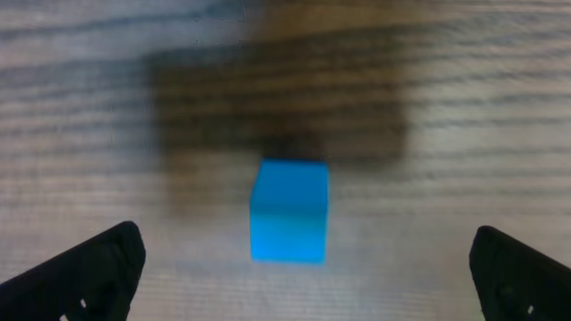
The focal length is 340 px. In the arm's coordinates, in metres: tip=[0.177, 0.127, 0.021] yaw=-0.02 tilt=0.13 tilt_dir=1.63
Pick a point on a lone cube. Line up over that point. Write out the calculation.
Lone cube: pixel (289, 211)
Going straight down, the gripper lands at: (306, 223)
Error right in the picture: about -0.005 m
Error up in the picture: about 0.004 m
Picture right, in the arm's axes = (cos(yaw), sin(yaw)) = (cos(-0.02), sin(-0.02)) = (1.000, -0.020)
Picture up, in the arm's axes = (-sin(yaw), cos(yaw)) = (0.020, 1.000)
Move = error right * picture right + error up * picture up = -0.005 * (1.000, -0.020) + 0.004 * (0.020, 1.000) = (-0.005, 0.004) m
Target = tip + move = (0.177, 0.127) + (-0.005, 0.004) = (0.172, 0.131) m
Distance to move = sqrt((-0.005)^2 + 0.004^2) = 0.006 m
Already lined up (within 0.02 m)? 0.006 < 0.02, so yes
